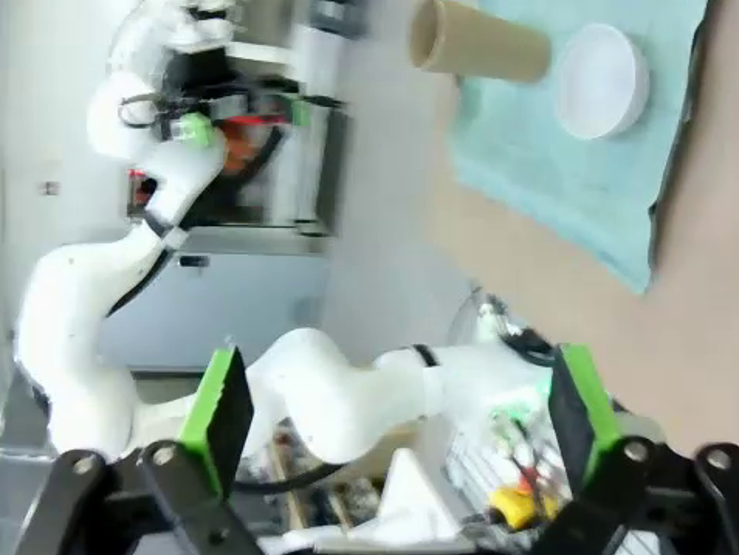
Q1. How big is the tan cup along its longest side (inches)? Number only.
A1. 6.6

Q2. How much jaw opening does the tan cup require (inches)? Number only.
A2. 2.8

